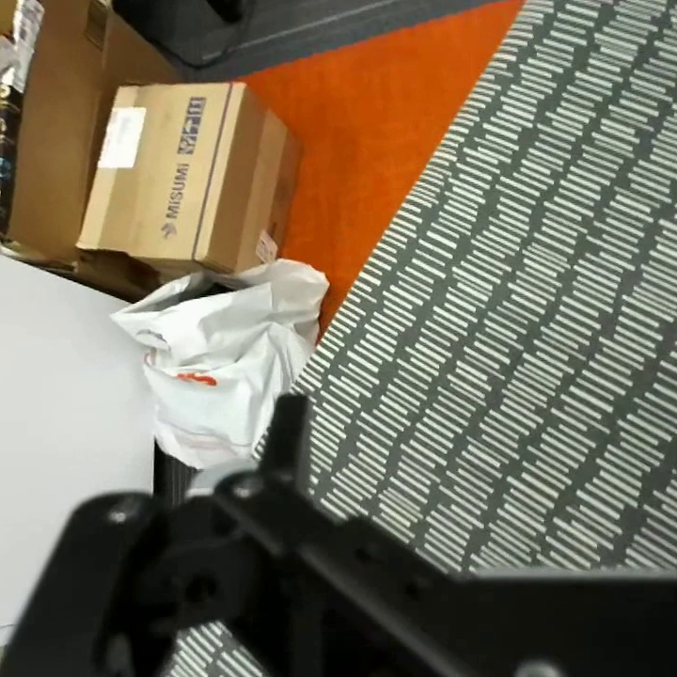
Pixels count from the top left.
narrower than 10 cm, the cardboard box at (189,205)?
a. Yes
b. No
Answer:
b
Estimate the true distance between the cardboard box at (189,205) and the white bag at (230,341).
a. 6.1 cm
b. 22.6 cm
c. 3.1 cm
d. 11.7 cm
Answer:
b
